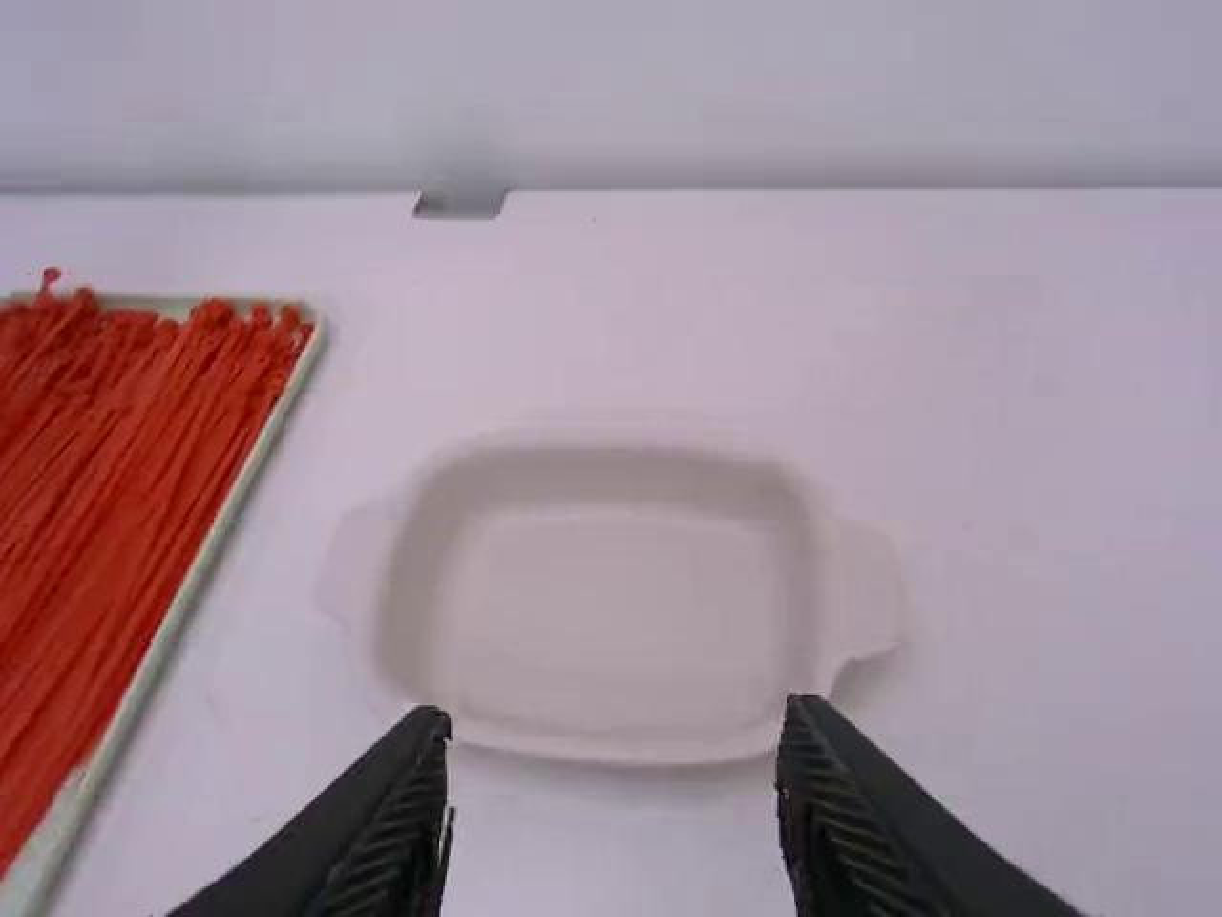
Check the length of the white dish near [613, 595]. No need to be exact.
Roughly 22 cm
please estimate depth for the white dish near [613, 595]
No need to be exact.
Roughly 34 cm
